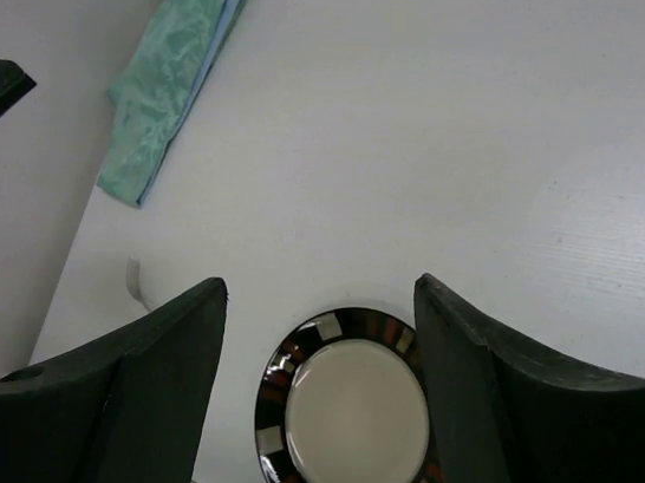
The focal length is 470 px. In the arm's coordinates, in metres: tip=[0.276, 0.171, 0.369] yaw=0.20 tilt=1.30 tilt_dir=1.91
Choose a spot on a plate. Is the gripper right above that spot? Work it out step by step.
Plate: pixel (341, 421)
Going straight down, the gripper lands at: (495, 371)
Gap right in the picture ~ -0.157 m
Gap up in the picture ~ -0.041 m
Picture right, in the arm's axes = (cos(yaw), sin(yaw)) = (cos(0.20), sin(0.20)) = (0.980, 0.199)
Picture up, in the arm's axes = (-sin(yaw), cos(yaw)) = (-0.199, 0.980)
Move = gap right * picture right + gap up * picture up = -0.157 * (0.980, 0.199) + (-0.041) * (-0.199, 0.980) = (-0.146, -0.071) m
Goal = tip + move = (0.276, 0.171) + (-0.146, -0.071) = (0.130, 0.100) m
Distance to move = sqrt((-0.146)**2 + (-0.071)**2) = 0.162 m
Lined up (within 0.02 m)? 0.162 >= 0.02, so no
